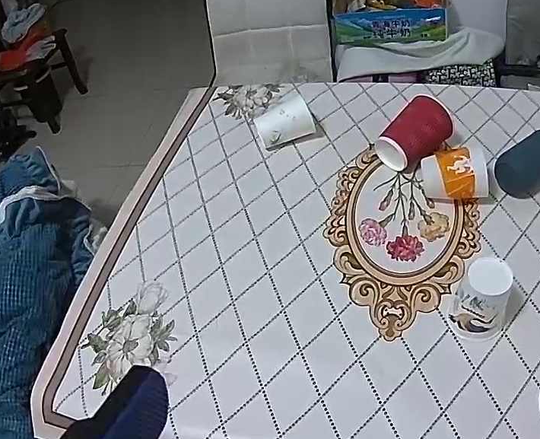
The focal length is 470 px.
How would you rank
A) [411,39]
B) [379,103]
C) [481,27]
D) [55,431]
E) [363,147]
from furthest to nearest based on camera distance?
[481,27], [411,39], [379,103], [363,147], [55,431]

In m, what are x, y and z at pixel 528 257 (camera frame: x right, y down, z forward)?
(0.346, 0.051, 0.561)

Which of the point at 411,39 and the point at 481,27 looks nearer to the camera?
the point at 411,39

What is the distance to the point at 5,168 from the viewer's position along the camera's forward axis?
125.0cm

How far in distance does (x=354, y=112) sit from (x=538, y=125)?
339 mm

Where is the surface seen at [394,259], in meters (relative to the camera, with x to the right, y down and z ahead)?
(0.163, 0.052, 0.602)

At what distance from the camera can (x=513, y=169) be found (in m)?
0.606

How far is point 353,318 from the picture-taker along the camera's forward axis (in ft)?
1.826

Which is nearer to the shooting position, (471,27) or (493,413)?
(493,413)

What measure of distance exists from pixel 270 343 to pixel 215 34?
123.0 centimetres

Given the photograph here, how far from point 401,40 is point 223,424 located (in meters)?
1.195

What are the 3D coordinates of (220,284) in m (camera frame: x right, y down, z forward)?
(-0.067, 0.087, 0.629)

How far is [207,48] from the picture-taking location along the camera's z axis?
265.1cm

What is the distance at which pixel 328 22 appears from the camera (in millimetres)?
1407

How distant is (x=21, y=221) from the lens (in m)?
1.064

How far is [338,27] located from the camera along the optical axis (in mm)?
1339

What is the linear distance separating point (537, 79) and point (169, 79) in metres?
1.875

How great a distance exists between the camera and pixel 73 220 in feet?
3.933

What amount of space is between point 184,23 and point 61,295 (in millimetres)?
2428

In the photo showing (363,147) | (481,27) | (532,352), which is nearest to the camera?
(532,352)

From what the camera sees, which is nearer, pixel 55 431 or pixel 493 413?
pixel 493 413

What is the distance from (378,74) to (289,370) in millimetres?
1067

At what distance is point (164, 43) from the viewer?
2807mm
